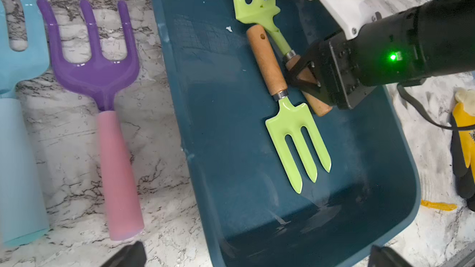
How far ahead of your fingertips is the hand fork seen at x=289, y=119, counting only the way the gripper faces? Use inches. 8.1 inches
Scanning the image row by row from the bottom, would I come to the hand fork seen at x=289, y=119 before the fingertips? no
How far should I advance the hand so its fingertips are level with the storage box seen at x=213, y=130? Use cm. 16.7 centimeters
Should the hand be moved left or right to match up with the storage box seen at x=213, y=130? left
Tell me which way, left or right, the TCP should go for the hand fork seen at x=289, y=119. right
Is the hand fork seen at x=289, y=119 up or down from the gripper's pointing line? down
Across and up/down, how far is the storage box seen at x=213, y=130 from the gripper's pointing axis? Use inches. left 1.8 inches, down 1.6 inches
